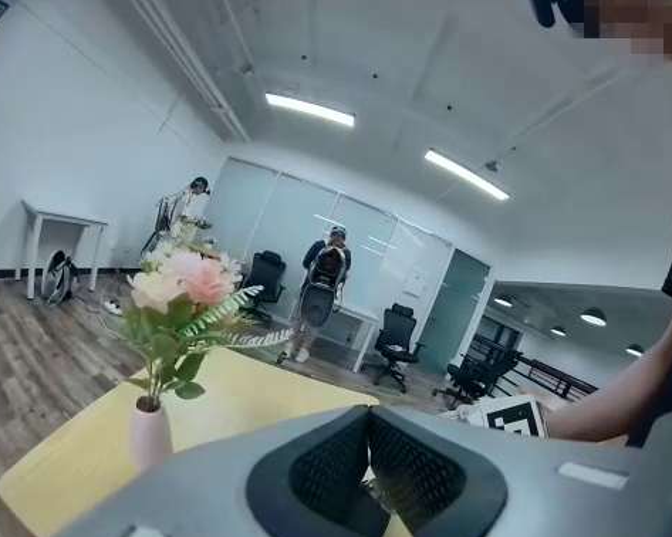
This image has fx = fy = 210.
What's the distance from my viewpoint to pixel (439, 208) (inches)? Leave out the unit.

143.7

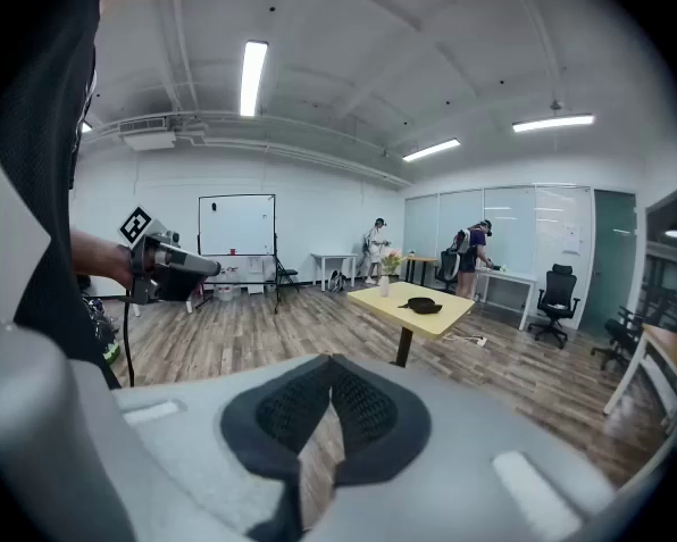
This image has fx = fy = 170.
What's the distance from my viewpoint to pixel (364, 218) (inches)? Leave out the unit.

174.3

